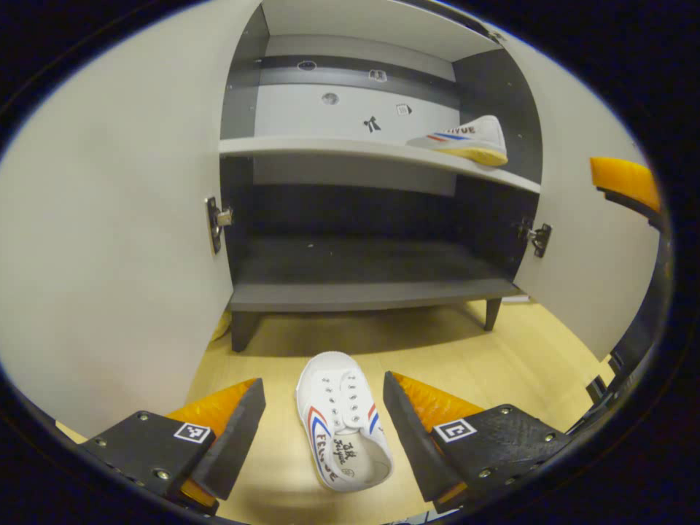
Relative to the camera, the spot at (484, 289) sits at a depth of 329 mm.
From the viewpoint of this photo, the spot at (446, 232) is 560 mm away.
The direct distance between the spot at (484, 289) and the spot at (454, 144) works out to 254 mm.
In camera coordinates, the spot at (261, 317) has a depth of 401 mm.
